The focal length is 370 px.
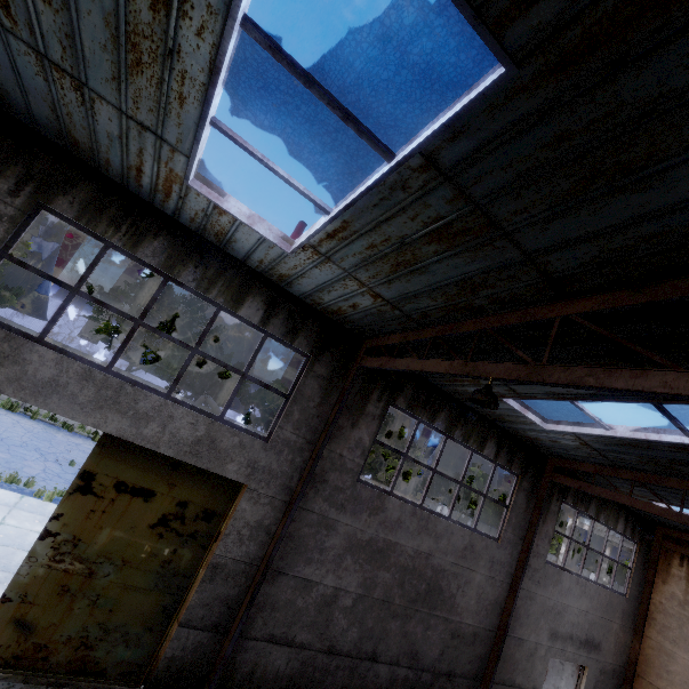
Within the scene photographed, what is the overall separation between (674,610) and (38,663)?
64.8 ft

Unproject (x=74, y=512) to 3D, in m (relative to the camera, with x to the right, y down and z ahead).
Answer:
(-4.71, 2.93, 6.46)

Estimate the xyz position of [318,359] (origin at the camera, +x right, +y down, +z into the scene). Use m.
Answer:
(-0.60, 0.33, 8.36)

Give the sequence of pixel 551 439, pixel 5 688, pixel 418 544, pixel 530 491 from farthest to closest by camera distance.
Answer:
pixel 530 491, pixel 551 439, pixel 418 544, pixel 5 688

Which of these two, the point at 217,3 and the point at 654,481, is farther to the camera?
the point at 654,481

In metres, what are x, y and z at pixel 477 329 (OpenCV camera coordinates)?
(2.14, -0.24, 5.89)

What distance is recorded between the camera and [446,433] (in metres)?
10.2

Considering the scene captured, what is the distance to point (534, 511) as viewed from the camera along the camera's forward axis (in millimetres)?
11731

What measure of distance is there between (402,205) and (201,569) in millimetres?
7755

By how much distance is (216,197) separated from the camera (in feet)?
19.2

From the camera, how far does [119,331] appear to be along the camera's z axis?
2349cm

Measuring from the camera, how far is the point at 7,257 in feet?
19.4

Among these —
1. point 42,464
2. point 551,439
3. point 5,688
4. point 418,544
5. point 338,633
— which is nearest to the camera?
point 5,688

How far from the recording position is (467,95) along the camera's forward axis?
307 cm

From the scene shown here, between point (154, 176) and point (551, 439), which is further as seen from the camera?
point (551, 439)

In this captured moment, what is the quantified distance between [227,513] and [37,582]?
312 cm

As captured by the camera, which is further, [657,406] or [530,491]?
[530,491]

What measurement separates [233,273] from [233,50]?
14.3 feet

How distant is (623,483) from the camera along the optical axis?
11682mm

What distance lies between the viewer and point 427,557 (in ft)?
32.1

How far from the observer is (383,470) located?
33150 millimetres

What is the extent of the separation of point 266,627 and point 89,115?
9.77m

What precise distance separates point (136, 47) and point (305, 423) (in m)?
6.73
